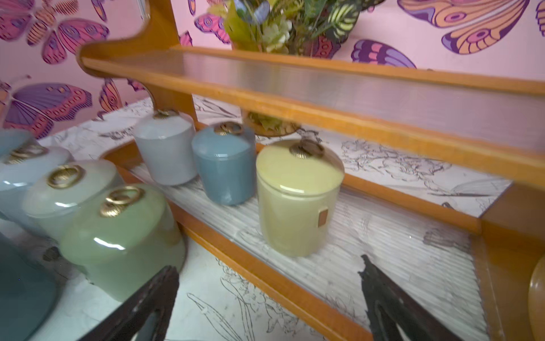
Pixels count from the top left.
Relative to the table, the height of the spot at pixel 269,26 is 7.2 inches.
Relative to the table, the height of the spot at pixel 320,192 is 3.7 inches.
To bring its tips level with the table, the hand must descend 4.1 inches.
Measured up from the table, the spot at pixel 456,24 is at 7.1 inches.
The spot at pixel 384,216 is 0.0 inches above the table.
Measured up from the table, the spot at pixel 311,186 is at 3.8 inches.
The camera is 7.9 inches above the table.
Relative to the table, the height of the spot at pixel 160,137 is 3.5 inches.
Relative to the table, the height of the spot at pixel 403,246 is 0.0 inches.
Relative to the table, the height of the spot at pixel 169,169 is 1.7 inches.
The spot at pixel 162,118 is 4.0 inches above the table.
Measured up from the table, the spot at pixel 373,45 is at 5.6 inches.
